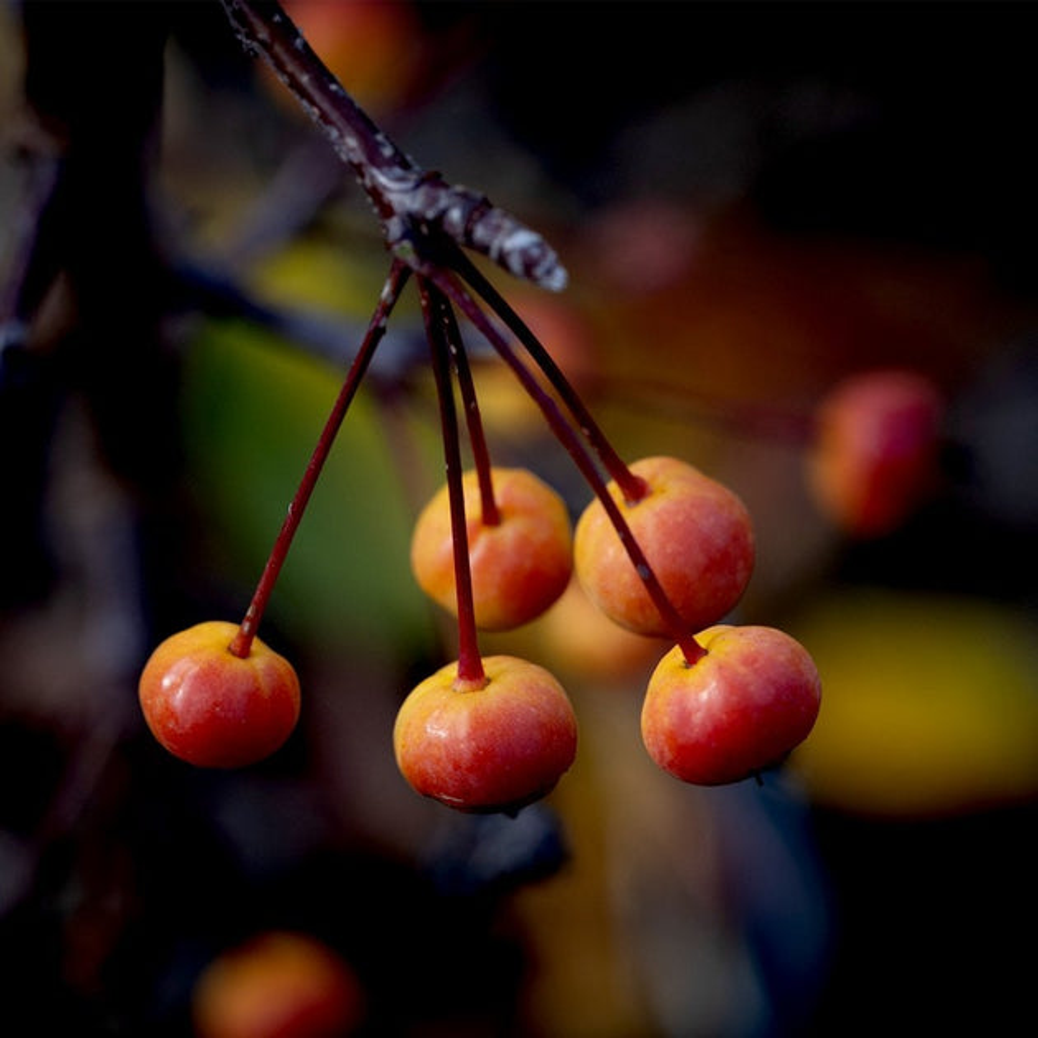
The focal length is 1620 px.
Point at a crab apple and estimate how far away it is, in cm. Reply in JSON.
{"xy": [486, 735], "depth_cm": 11.4}
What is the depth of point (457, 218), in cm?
10.3
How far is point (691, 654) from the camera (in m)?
0.116
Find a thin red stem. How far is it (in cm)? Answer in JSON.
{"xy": [455, 488], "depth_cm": 11.4}
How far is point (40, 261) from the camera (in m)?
0.150
